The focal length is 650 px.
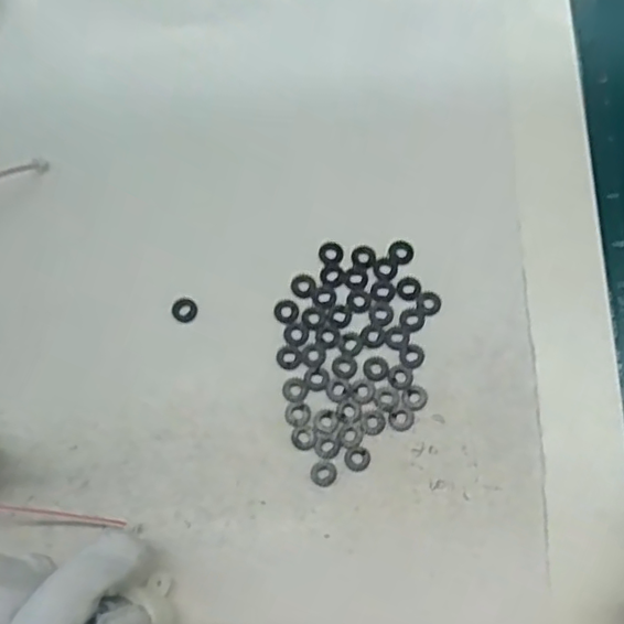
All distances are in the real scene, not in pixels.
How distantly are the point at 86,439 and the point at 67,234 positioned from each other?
8.9cm

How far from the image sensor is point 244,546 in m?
0.251

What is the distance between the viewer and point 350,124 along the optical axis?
32.1 cm

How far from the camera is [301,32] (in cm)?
34.1

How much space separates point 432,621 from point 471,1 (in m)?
0.275

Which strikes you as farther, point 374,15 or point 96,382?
point 374,15

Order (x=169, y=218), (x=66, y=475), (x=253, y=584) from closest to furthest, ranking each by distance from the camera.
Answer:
(x=253, y=584) → (x=66, y=475) → (x=169, y=218)

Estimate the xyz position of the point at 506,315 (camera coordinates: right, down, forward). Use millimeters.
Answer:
(84, 3, 277)

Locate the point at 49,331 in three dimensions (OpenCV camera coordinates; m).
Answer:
(-0.107, 0.012, 0.292)

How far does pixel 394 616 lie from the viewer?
0.238 metres

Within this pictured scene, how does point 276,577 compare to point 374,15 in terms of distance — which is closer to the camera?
point 276,577

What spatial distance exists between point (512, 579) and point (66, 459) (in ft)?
0.620

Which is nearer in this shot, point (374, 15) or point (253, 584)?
point (253, 584)

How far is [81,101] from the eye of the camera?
33.9 cm

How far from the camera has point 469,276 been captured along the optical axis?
286mm

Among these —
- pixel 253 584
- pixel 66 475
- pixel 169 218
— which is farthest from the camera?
pixel 169 218

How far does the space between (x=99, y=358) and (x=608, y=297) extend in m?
0.218

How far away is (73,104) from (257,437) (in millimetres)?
175

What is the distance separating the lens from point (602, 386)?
0.260m

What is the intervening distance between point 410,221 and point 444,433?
9.6 centimetres

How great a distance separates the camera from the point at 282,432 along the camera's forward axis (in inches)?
10.59

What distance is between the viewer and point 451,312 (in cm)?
28.1

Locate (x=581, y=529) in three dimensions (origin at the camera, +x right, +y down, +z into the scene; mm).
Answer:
(109, 88, 240)
